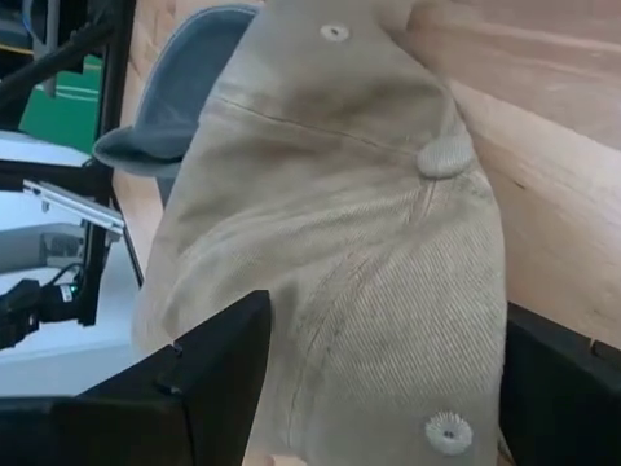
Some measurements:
Operator: How far is pixel column 525, row 25 from where the picture was taken, in mm?
Robot: Looks like 122 mm.
Operator: Work out whether pixel column 456, row 133 or pixel column 230, row 179 is the more distant one.
Robot: Farther: pixel column 230, row 179
Operator: How far off is pixel column 602, row 115 from whoever took this picture, in mm?
Robot: Approximately 105 mm.
Operator: how far apart pixel column 230, row 179 and pixel column 223, row 373
Give it in mm.
Robot: 92 mm
Operator: Where along the depth axis is pixel column 223, row 373, counting from the camera, in mm?
Robot: About 72 mm.
Operator: distance camera pixel column 326, row 93
Give it in mm.
Robot: It's roughly 139 mm from the lens.
Operator: Give the 3D distance separating pixel column 382, row 197 and pixel column 525, row 25. Give it in mm.
Robot: The distance is about 68 mm.
